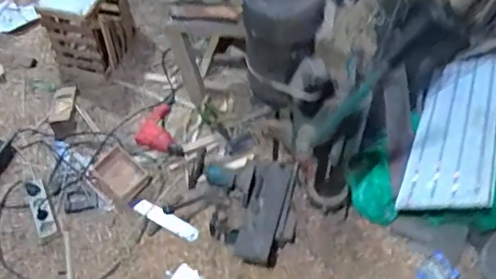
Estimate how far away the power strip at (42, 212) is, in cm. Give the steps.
Edge pixels: (32, 179), (49, 237)
Physical size: about 17.9 cm
Apparent size = sqrt((49 - 32)^2 + (237 - 179)^2) = 60 px
Focal length: about 510 px
Depth = focal length * physical size / apparent size = 510 * 17.9 / 60 = 152.2 cm
